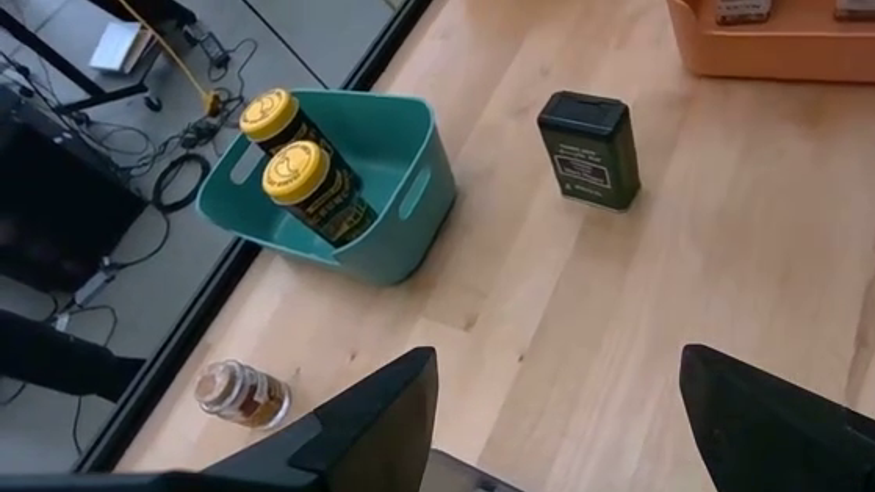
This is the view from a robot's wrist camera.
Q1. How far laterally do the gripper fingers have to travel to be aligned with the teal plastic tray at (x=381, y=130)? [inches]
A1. From here, 4.8 in to the left.

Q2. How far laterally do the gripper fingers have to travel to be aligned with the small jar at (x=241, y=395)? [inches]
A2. From here, 7.8 in to the left.

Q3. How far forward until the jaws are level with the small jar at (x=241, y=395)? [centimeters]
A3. Something like 21.4 cm.

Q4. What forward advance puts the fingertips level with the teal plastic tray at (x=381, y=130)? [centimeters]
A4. Roughly 37.2 cm ahead of the tips.

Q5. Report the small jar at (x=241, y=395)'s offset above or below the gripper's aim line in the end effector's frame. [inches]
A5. Shift 5.6 in down.

